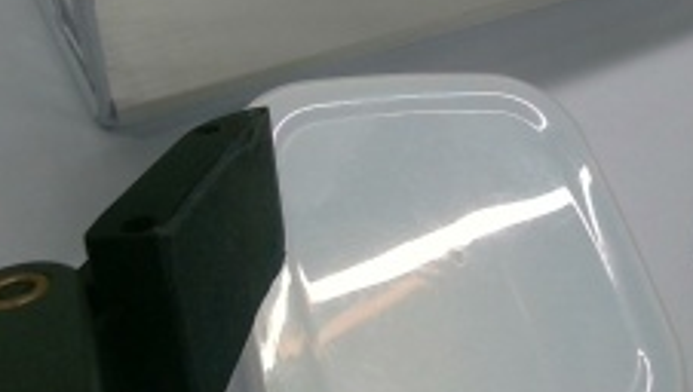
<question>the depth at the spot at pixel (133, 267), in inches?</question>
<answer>Close to 3.0 in.</answer>
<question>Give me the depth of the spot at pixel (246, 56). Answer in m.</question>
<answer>That's 0.264 m.</answer>
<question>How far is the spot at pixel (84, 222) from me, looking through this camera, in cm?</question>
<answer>Depth: 23.3 cm.</answer>
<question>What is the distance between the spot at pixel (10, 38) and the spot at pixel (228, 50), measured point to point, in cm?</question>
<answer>I get 7.8 cm.</answer>
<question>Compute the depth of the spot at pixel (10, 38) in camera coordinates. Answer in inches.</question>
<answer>10.4 in from the camera.</answer>
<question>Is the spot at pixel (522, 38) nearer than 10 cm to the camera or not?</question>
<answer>No</answer>
